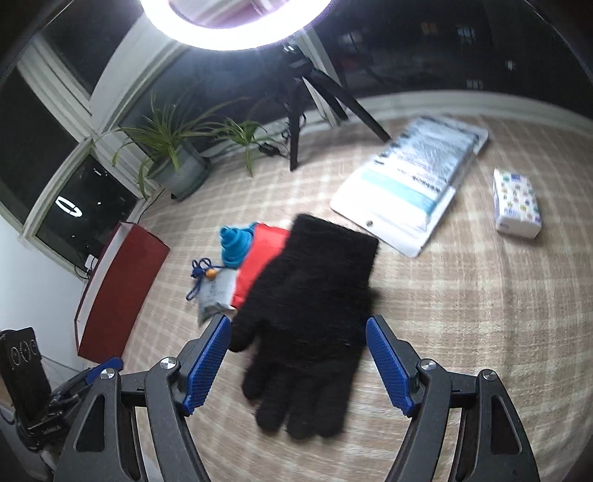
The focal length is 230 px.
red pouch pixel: (259, 255)
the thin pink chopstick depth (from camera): No thin pink chopstick in this image.
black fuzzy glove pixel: (307, 311)
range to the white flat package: 0.23 meters.
